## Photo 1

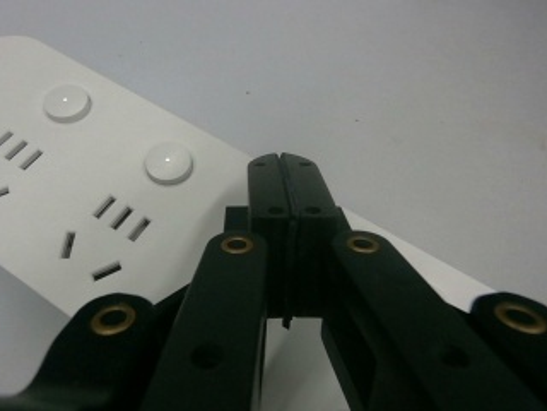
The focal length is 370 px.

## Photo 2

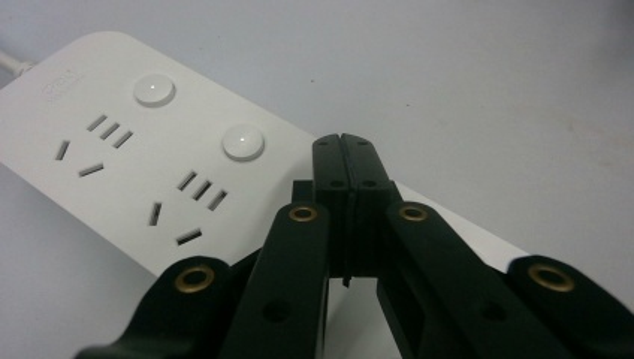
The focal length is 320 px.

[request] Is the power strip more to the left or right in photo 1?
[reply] left
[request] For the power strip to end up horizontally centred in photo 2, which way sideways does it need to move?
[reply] right
